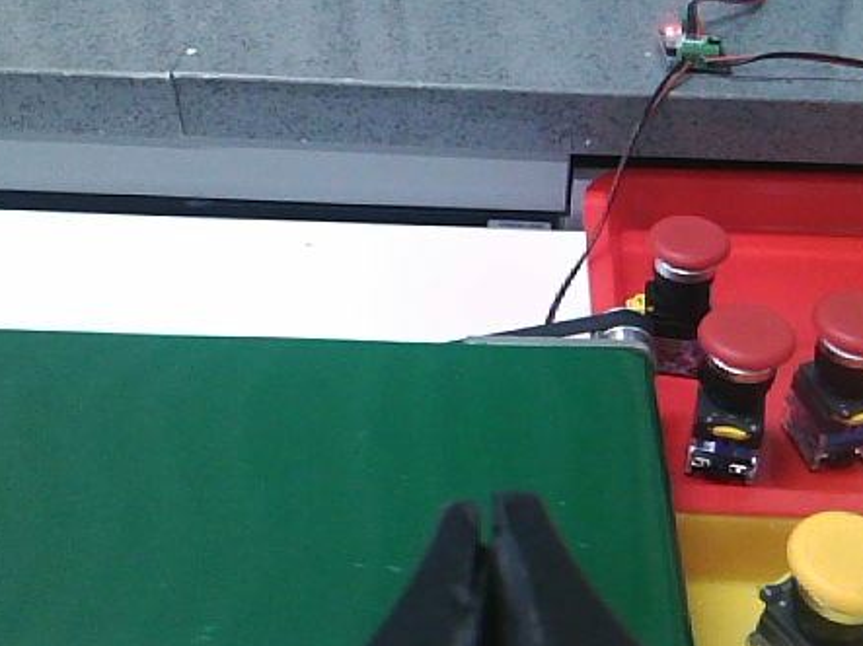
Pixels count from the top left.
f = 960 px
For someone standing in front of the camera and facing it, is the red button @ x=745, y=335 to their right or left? left
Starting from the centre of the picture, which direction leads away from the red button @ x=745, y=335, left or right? left
